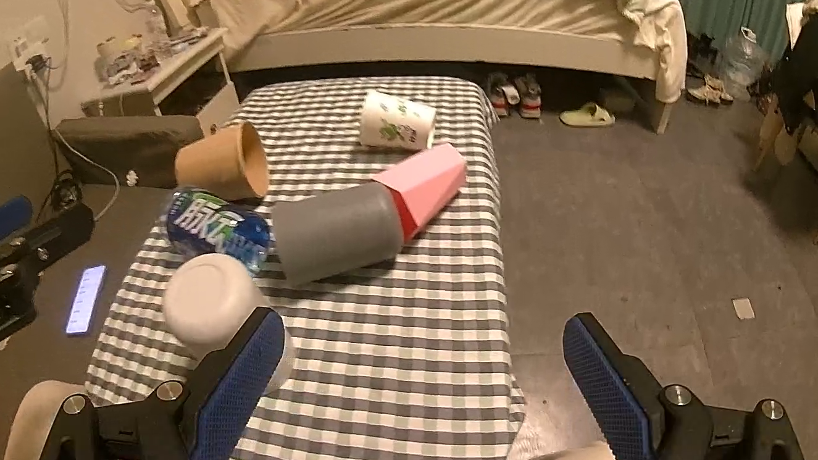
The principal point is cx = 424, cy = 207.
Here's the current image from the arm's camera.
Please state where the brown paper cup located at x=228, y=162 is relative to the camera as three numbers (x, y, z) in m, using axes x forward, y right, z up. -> (0.350, -0.201, 0.046)
